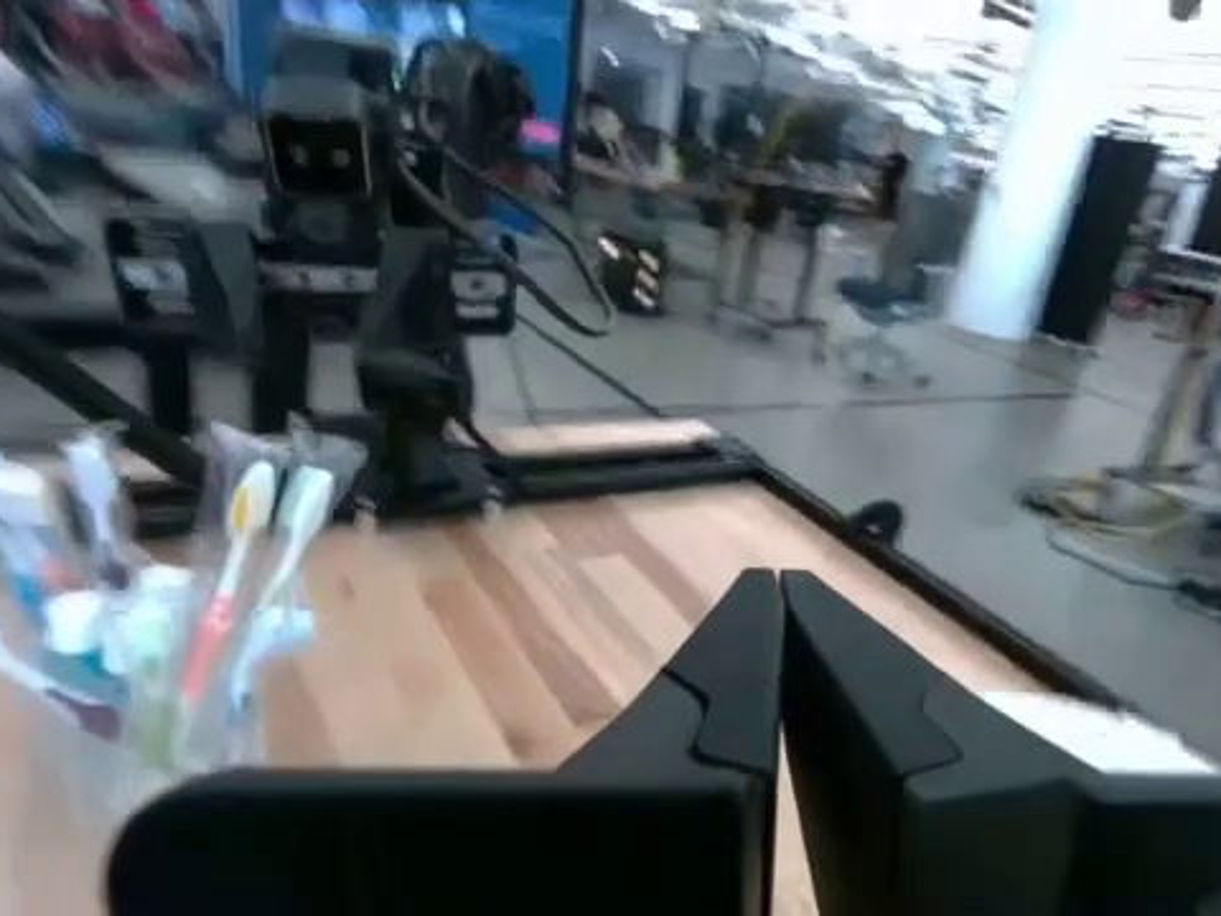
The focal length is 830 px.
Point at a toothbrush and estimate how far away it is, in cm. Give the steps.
Position in the image: (255, 487)
Edges: (186, 704), (265, 460)
Size in the image = √((265 - 186)² + (704 - 460)²) = 256 px
Actual size ≈ 10.8 cm
Distance from the camera = focal length × actual size / size in the image = 830 × 10.8 / 256 = 35.0 cm
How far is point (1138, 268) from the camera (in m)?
5.793
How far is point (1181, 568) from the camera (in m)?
3.263
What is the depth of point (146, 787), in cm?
33.7
